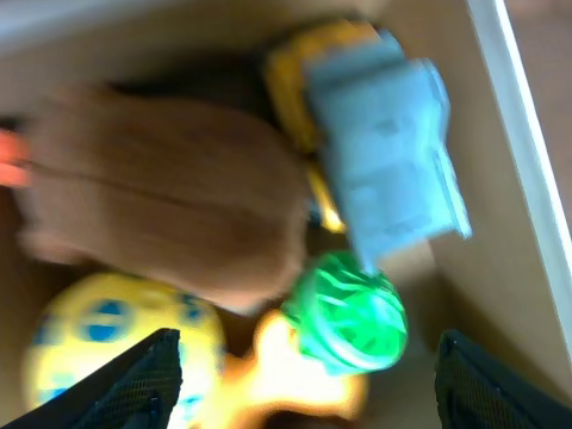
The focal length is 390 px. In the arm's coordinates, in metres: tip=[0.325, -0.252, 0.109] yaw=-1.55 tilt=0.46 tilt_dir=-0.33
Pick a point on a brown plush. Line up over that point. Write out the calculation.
Brown plush: at (168, 196)
Spot straight below the gripper: (276, 298)
Error right in the image ~ -0.038 m
Error up in the image ~ 0.039 m
Image right, in the arm's axes = (cos(yaw), sin(yaw)) = (cos(-1.55), sin(-1.55)) = (0.021, -1.000)
Image up, in the arm's axes = (-sin(yaw), cos(yaw)) = (1.000, 0.021)
Move = error right * image right + error up * image up = -0.038 * (0.021, -1.000) + 0.039 * (1.000, 0.021) = (0.038, 0.039) m
Goal = tip + move = (0.325, -0.252) + (0.038, 0.039) = (0.363, -0.213) m
Length of the move = sqrt(0.038**2 + 0.039**2) = 0.054 m
Lined up already (within 0.02 m)? 0.054 >= 0.02, so no
